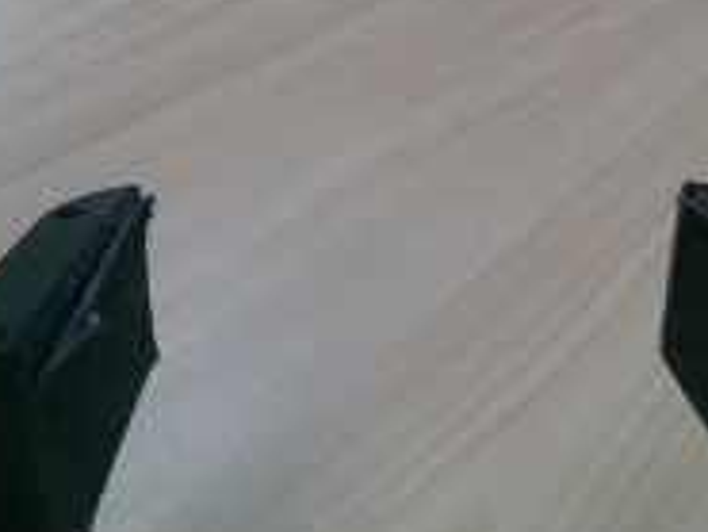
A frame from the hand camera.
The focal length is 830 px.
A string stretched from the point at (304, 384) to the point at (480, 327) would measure 0.046 m.
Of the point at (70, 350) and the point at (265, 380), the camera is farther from the point at (265, 380).
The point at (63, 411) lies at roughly 0.075 m from the camera.
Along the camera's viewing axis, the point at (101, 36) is 0.215 m out.
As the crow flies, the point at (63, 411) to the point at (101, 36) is 0.164 m.
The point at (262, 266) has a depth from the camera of 0.191 m.
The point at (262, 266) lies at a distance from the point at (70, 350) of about 0.115 m.
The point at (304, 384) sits 0.178 m from the camera.
